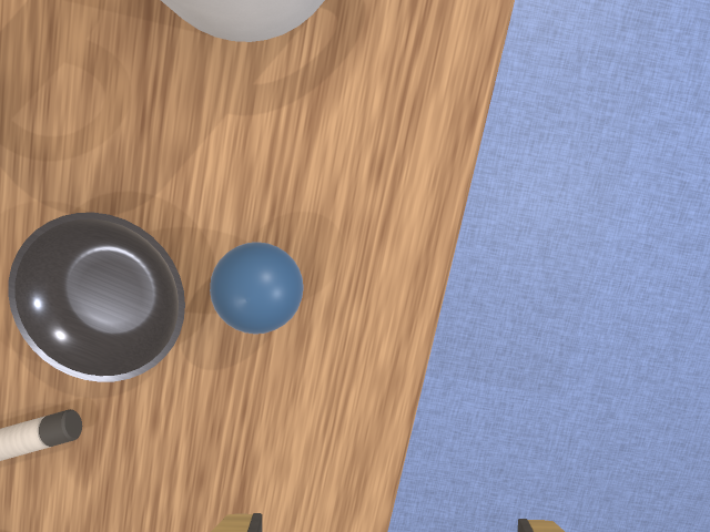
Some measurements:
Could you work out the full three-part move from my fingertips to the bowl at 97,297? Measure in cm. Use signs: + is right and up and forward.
[-13.5, +2.8, +13.2]
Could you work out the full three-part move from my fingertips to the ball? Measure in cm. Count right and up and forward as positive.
[-4.9, +4.0, +9.6]
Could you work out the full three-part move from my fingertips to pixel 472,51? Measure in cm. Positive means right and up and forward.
[+4.5, +14.2, +13.3]
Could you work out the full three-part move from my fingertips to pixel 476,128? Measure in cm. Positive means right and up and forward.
[+4.8, +10.9, +13.4]
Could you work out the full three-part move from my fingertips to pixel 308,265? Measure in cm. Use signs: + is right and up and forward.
[-3.1, +4.3, +13.7]
